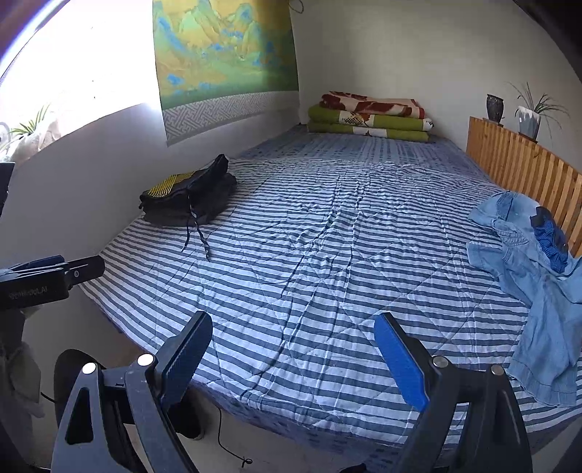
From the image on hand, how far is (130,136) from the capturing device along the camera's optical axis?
0.570 meters

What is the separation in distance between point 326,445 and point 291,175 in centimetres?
76.9

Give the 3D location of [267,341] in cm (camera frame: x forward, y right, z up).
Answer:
(29.8, -3.3, -12.4)

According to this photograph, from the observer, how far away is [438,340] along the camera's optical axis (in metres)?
0.253

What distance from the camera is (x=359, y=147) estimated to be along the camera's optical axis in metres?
1.068

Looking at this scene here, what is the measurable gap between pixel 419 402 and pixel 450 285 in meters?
0.347

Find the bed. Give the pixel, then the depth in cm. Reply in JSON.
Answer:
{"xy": [309, 255], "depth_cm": 42.8}

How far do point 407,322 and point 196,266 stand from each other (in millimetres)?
408

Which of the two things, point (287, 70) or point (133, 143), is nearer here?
point (133, 143)

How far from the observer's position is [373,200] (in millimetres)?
567

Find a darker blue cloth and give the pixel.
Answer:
(551,240)

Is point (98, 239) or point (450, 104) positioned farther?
point (450, 104)

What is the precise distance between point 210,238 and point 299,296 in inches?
11.19

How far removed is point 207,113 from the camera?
843mm

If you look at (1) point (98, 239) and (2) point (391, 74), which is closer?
(1) point (98, 239)

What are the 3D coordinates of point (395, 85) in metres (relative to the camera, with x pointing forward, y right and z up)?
(1.303, 0.843, 1.361)

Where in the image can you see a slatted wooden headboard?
(524,171)

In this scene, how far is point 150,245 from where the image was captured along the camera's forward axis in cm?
53.6

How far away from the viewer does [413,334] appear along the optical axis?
0.270 m

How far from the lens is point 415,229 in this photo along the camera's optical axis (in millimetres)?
452
